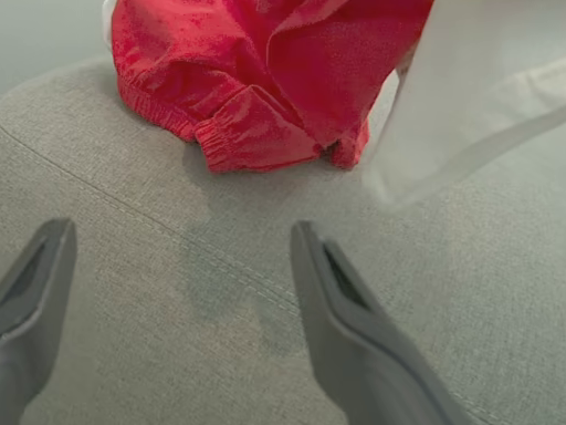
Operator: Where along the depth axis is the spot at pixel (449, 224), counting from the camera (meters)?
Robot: 0.395 m
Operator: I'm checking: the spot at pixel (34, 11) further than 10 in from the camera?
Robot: Yes
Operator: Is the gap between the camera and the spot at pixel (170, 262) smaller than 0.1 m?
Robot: No
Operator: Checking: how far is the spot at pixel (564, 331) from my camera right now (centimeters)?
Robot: 35.6 cm
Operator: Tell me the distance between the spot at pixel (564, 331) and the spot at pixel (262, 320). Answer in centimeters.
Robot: 18.3 cm
